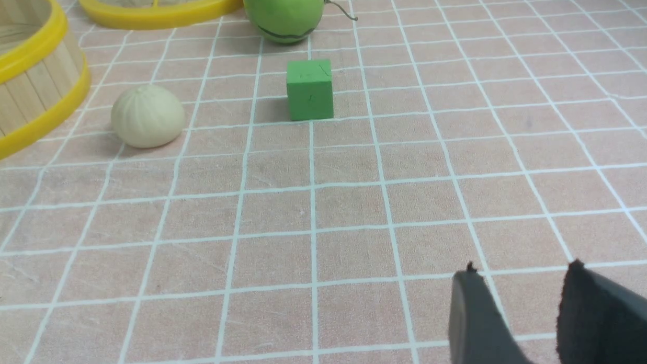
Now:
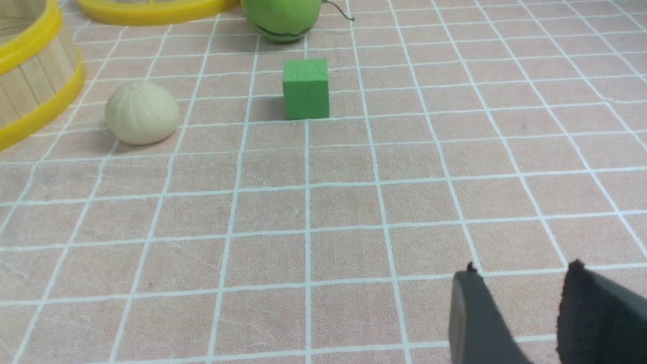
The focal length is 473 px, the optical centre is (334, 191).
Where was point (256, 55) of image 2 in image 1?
[259, 57]
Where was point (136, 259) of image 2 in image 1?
[144, 261]
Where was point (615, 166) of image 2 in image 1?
[622, 162]
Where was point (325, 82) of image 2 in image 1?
[328, 82]
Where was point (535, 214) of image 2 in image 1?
[541, 211]
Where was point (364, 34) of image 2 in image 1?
[367, 34]
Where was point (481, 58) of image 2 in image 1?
[485, 56]
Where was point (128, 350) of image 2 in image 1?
[137, 352]
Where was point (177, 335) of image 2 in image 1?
[185, 336]
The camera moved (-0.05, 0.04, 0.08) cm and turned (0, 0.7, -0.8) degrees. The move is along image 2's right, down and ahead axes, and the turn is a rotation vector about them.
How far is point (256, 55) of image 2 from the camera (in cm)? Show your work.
In image 1: (259, 57)
Lens distortion: small
Without the rotation = (259, 57) rotated by (0, -0.7, 0.8) degrees = (255, 56)
Disparity in x = 255 - 256 = -1 px, too small to triangulate
Depth ~ 46.2 cm
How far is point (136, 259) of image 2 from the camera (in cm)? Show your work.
In image 1: (144, 261)
Lens distortion: small
Without the rotation = (144, 261) rotated by (0, -0.7, 0.8) degrees = (136, 259)
Disparity in x = 136 - 136 = 0 px, too small to triangulate
Depth ~ 28.4 cm
